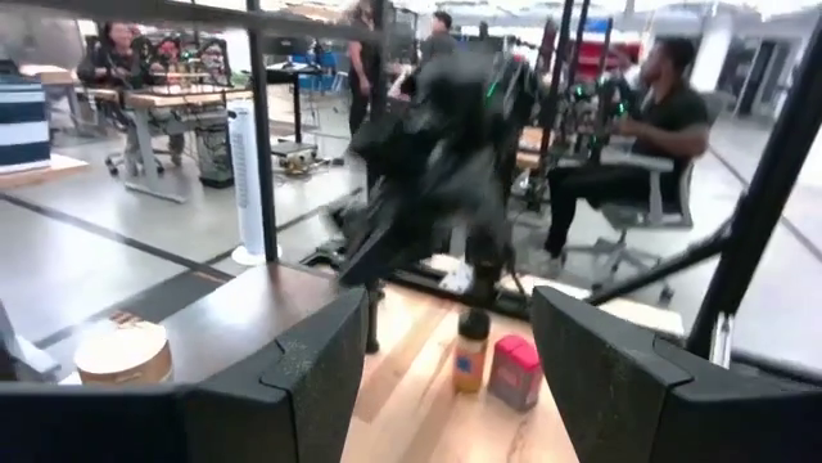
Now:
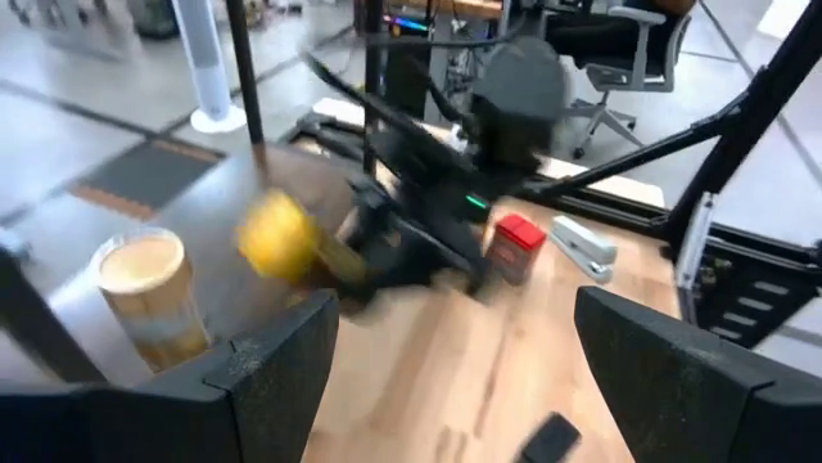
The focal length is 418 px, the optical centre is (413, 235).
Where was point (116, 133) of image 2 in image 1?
[164, 264]
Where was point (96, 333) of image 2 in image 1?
hidden
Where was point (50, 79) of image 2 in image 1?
[121, 219]
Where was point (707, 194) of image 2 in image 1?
[722, 316]
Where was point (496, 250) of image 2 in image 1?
[497, 372]
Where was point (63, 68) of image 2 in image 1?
[134, 211]
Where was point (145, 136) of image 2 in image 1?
[189, 268]
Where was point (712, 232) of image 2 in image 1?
[735, 358]
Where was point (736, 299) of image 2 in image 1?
hidden
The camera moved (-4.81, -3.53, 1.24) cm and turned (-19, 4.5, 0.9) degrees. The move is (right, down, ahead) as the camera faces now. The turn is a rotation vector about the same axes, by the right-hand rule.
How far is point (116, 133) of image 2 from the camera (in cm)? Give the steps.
In image 1: (164, 264)
Lens distortion: small
With the camera's turn undone = (164, 264) rotated by (19, -4.5, -0.9) degrees = (107, 125)
Parallax in x = 107 − 116 = -9 px, too small to triangulate
Depth ≈ 226.5 cm
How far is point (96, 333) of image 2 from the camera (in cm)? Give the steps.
In image 1: hidden, so can't triangulate
Depth ≈ 37.4 cm
